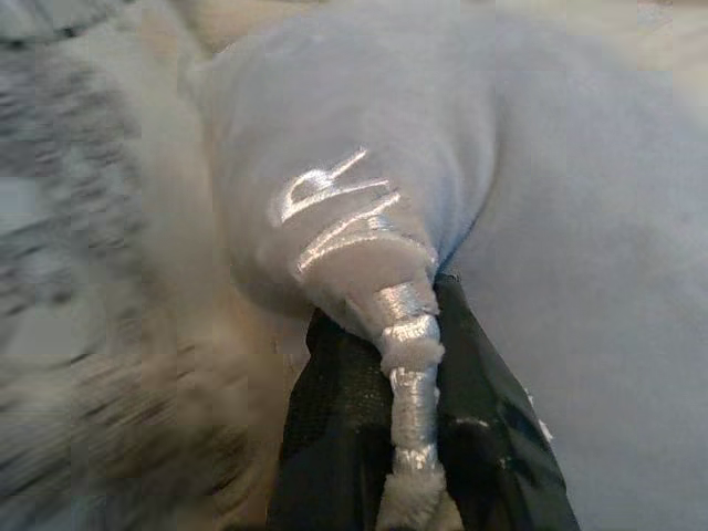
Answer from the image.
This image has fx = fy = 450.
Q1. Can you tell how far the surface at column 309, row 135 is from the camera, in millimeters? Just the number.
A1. 93

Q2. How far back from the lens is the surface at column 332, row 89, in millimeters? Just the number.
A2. 106

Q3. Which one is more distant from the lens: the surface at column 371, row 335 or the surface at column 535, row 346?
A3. surface at column 535, row 346

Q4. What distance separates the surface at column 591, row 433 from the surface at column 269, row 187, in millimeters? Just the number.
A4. 77

